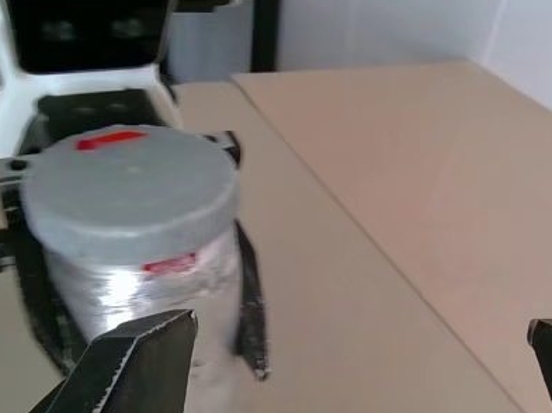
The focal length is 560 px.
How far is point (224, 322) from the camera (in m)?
0.151
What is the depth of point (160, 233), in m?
0.123
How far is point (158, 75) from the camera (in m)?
0.190
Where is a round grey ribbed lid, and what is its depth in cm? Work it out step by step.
Location: (148, 198)
Edge pixels: (23, 195), (238, 195)
Size in pixels = 238 − 23 = 215 px
True size ≈ 5.0 cm
Distance from the camera = focal length × true size / size in pixels = 560 × 5.0 / 215 = 13.0 cm
